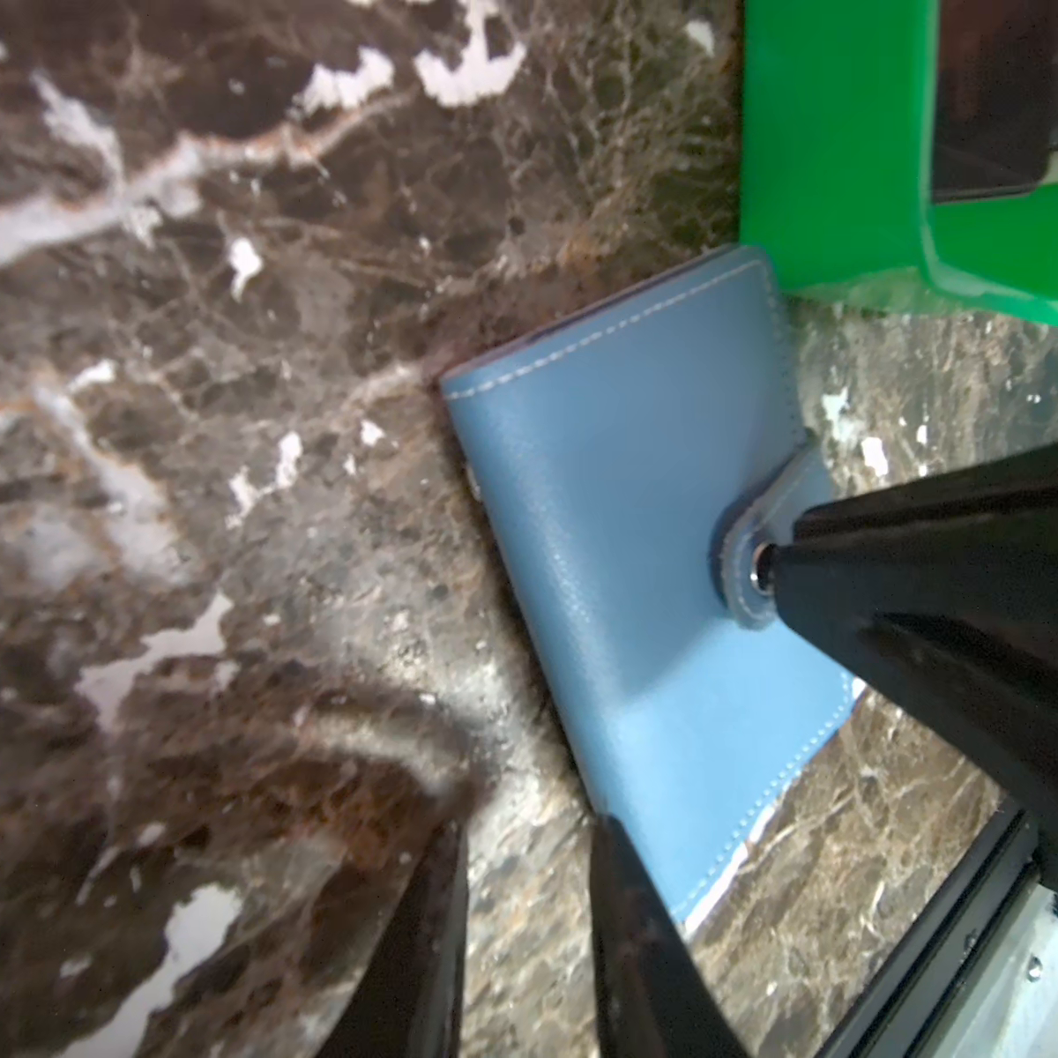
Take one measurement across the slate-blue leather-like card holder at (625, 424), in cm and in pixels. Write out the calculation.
True size: about 10.5 cm
Opposite edges: (597, 305), (777, 801)
Size in pixels = sqrt((777 - 597)^2 + (801 - 305)^2) = 528 px
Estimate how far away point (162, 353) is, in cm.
7.5
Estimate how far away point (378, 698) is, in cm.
9.5
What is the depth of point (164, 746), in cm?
7.9
